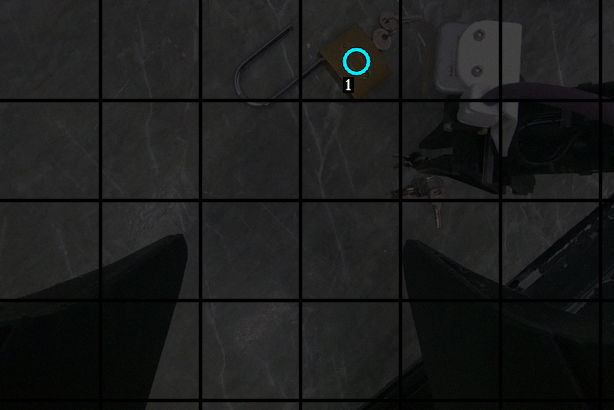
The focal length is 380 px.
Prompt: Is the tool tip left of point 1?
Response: yes

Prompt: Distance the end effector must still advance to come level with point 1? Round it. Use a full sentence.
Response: The remaining forward travel before the fingers are even with point 1 is 23 cm.

